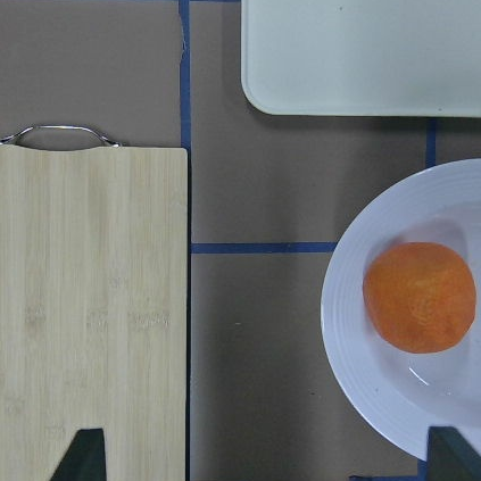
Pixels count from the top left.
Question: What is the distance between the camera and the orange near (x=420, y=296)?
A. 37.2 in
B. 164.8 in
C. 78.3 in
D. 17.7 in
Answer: D.

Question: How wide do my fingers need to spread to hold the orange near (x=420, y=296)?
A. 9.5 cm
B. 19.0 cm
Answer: A.

